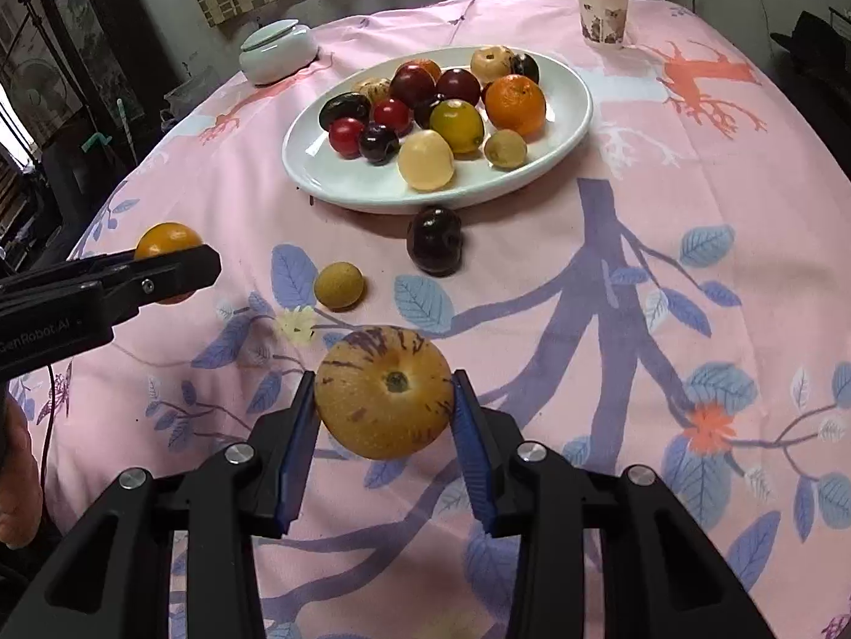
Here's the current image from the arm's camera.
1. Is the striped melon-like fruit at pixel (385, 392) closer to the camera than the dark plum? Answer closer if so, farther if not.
closer
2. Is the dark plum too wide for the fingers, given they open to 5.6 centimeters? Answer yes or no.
no
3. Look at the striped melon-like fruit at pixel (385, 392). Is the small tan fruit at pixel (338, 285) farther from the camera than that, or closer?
farther
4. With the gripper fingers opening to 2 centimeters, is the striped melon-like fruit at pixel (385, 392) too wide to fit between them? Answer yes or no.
yes
